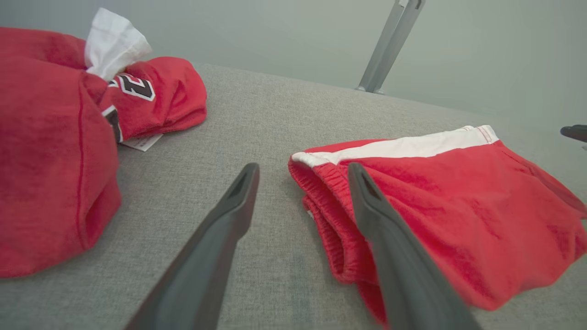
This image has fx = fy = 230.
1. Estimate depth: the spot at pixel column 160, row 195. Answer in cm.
16.9 centimeters
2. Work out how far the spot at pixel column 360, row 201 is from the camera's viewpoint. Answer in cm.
8.5 centimeters
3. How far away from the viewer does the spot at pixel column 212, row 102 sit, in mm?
262 millimeters
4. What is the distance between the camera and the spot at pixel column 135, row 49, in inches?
6.8 inches
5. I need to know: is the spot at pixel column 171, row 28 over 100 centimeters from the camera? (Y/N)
N
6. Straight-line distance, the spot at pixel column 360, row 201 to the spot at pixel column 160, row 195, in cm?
15.3 centimeters
